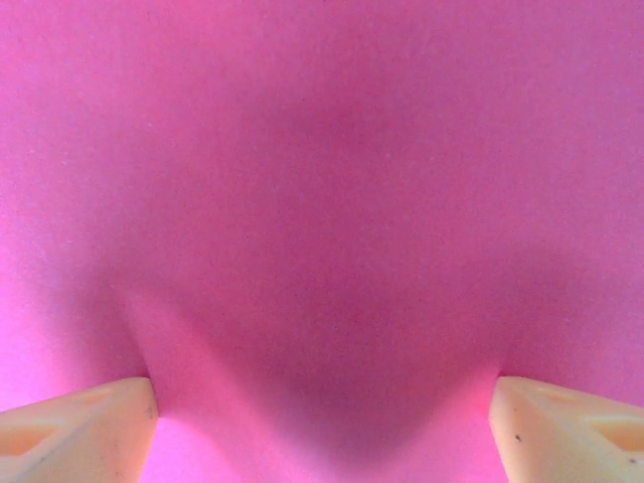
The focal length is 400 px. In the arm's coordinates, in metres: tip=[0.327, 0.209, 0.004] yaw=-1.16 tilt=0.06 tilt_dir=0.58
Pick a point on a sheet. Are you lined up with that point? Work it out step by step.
Sheet: at (322, 150)
Spot straight below the gripper: (325, 395)
Offset right in the image ≈ 0.000 m
Offset up in the image ≈ 0.058 m
Image right, in the arm's axes = (cos(yaw), sin(yaw)) = (cos(-1.16), sin(-1.16)) = (0.399, -0.917)
Image up, in the arm's axes = (-sin(yaw), cos(yaw)) = (0.917, 0.399)
Move = offset right * image right + offset up * image up = 0.000 * (0.399, -0.917) + 0.058 * (0.917, 0.399) = (0.053, 0.023) m
New position = tip + move = (0.327, 0.209) + (0.053, 0.023) = (0.380, 0.232) m
Length of the move = sqrt(0.053^2 + 0.023^2) = 0.058 m
Lined up (within 0.02 m)? 0.058 >= 0.02, so no
